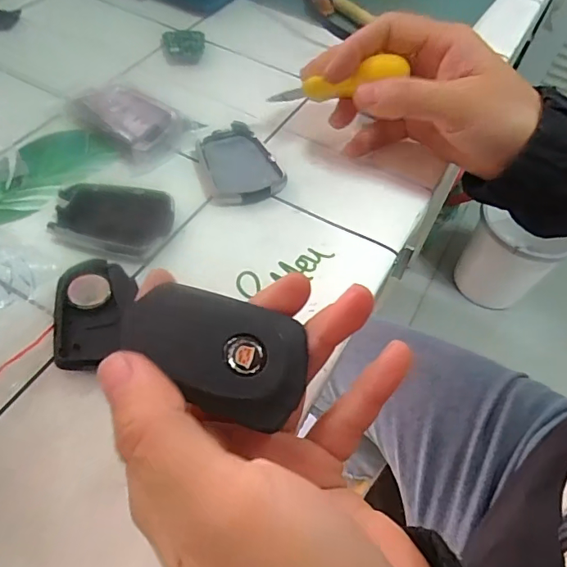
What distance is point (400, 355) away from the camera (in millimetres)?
149

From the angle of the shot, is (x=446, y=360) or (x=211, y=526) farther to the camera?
(x=446, y=360)

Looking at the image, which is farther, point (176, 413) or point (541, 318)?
point (541, 318)

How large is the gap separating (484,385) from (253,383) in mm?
360

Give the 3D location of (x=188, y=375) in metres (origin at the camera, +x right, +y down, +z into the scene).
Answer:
(-0.028, 0.027, 0.136)

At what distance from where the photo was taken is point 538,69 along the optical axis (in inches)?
46.20

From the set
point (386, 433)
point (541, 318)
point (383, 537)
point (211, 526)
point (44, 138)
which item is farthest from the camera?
point (541, 318)

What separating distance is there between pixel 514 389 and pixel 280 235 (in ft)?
0.989

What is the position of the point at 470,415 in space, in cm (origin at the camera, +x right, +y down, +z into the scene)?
(16.7, 11.8, 41.4)

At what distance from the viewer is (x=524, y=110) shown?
0.736 ft

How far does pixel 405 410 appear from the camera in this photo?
1.428 ft

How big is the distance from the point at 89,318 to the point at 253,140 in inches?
5.55

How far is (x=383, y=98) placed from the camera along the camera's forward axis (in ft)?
0.775

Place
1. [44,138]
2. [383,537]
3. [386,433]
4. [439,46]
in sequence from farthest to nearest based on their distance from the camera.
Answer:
[386,433] > [44,138] > [439,46] > [383,537]

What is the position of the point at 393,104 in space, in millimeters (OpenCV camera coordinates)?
(56, -90, 234)

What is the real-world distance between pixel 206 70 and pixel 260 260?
0.550ft

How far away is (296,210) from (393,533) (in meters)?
0.168

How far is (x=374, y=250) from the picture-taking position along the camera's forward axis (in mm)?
245

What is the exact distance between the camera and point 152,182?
259mm

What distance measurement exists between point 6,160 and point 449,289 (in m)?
1.044

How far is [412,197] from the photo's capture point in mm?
270

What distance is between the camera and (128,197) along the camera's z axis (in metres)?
0.245

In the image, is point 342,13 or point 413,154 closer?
point 413,154
